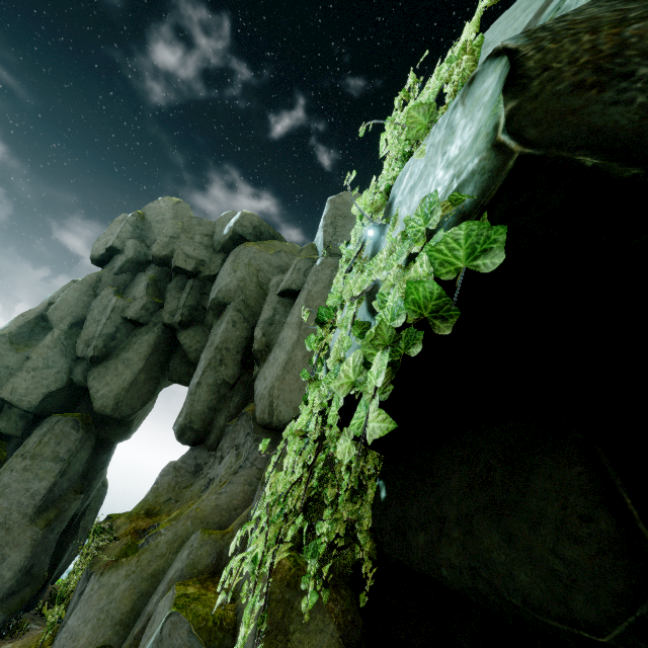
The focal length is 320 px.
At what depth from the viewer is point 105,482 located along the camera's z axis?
16.0 m

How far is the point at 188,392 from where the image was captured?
424 inches

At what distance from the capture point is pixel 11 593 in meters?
10.0

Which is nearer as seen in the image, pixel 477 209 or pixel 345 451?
pixel 345 451

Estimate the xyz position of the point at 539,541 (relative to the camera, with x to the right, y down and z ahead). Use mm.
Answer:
(1111, 1121, 1673)

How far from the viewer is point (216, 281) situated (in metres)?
12.8

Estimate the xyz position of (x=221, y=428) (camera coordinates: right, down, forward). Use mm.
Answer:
(-3137, 3199, 9891)

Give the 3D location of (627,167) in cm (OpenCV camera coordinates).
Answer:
(80, -41, 85)

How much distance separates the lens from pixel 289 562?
4.67 metres

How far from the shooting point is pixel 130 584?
6.20 m

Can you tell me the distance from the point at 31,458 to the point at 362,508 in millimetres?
13167

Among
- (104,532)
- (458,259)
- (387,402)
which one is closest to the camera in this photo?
(458,259)

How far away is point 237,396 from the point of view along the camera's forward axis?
10.3m

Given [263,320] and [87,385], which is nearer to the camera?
[263,320]

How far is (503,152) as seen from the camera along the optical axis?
3.24 ft

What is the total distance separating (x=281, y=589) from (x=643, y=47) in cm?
564

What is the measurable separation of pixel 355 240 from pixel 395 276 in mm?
983

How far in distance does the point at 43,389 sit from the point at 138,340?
3.92 m

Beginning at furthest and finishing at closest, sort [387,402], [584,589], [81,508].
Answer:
[81,508] > [387,402] > [584,589]

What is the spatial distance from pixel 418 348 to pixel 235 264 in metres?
11.9

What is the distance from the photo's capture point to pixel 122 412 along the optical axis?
43.1 ft

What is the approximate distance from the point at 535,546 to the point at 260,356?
8514 millimetres

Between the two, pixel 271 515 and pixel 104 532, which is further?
pixel 104 532
